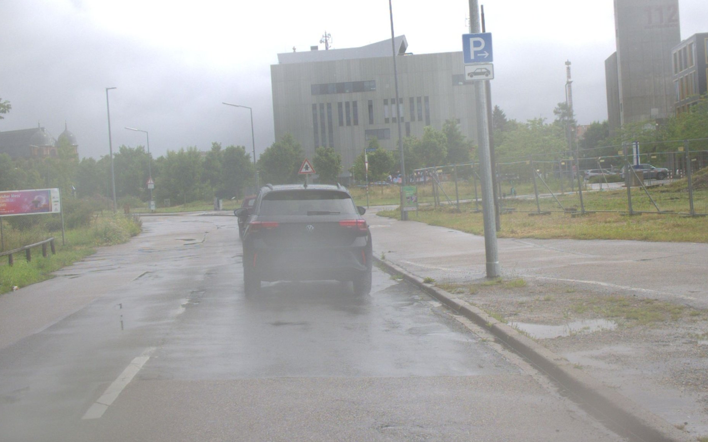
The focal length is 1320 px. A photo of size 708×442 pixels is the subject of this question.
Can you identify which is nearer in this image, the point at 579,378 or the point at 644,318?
the point at 579,378

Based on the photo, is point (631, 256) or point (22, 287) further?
point (22, 287)

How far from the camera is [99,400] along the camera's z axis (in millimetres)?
9027

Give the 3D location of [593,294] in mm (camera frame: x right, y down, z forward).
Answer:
(2746, 845, 15130)

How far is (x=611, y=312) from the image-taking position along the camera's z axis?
44.6 feet

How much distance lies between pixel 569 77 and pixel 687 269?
326 centimetres

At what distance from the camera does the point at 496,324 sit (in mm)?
12895

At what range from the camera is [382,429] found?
8.14 m

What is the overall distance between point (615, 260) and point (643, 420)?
38.0 feet

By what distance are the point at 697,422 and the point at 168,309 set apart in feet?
34.5

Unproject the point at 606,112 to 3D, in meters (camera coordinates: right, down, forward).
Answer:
(3.47, -1.49, 18.17)

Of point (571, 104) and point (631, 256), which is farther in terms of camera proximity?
point (631, 256)

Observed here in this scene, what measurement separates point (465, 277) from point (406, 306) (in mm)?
1327

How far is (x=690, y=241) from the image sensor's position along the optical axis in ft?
75.7

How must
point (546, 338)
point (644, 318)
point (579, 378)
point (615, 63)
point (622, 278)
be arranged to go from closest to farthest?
point (579, 378)
point (546, 338)
point (644, 318)
point (622, 278)
point (615, 63)

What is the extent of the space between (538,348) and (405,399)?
2.27 m

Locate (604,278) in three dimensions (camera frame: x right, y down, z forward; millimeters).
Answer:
(3178, 723, 16759)

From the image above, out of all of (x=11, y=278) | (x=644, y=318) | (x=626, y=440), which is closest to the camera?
(x=626, y=440)

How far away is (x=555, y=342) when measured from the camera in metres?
11.3

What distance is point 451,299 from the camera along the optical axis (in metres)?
16.7

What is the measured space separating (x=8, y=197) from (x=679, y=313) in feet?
108

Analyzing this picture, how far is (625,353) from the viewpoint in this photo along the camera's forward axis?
10562 mm

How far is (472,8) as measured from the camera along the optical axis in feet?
60.2
